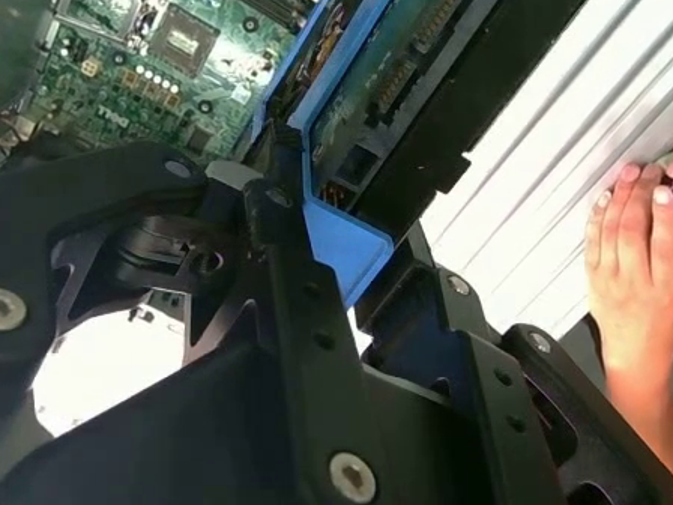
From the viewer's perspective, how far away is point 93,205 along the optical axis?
90mm

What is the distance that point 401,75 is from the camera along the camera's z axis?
0.12 metres

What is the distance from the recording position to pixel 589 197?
541 mm

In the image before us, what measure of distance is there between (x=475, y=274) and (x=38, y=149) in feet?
1.31

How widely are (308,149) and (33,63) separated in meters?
0.40

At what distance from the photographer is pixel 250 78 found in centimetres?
45.9

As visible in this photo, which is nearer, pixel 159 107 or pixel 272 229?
pixel 272 229

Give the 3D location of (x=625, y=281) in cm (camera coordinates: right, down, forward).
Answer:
(24.8, 2.5, 52.9)

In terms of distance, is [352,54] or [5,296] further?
[352,54]

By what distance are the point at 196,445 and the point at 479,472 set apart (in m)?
0.04

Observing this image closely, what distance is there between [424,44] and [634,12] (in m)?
0.42

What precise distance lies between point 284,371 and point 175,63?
42.4 centimetres

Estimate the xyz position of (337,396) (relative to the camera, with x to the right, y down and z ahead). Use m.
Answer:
(0.000, 0.018, 0.076)

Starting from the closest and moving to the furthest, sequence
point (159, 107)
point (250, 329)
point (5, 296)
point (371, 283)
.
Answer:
point (5, 296) < point (250, 329) < point (371, 283) < point (159, 107)

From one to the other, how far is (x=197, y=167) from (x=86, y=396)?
62.0cm

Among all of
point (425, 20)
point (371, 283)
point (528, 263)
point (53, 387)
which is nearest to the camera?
point (425, 20)

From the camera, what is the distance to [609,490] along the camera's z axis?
10.3 centimetres

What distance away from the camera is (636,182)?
514mm

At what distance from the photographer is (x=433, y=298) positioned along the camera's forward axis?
12.5cm

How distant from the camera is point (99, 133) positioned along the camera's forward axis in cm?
48.0

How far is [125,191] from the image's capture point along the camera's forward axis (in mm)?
97

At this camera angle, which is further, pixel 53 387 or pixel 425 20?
pixel 53 387

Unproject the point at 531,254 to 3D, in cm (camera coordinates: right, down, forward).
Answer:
(18.2, 0.2, 57.4)
